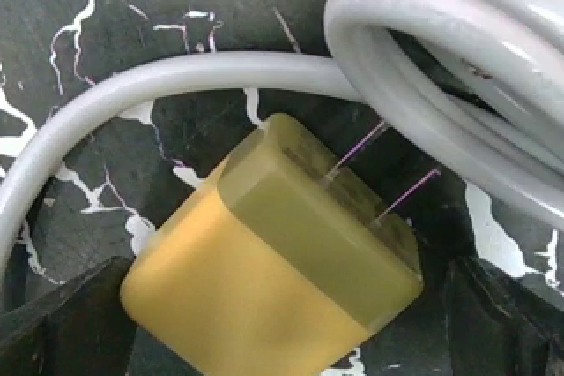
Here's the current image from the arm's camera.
fingertips → the yellow plug at 275,283	2.4 cm
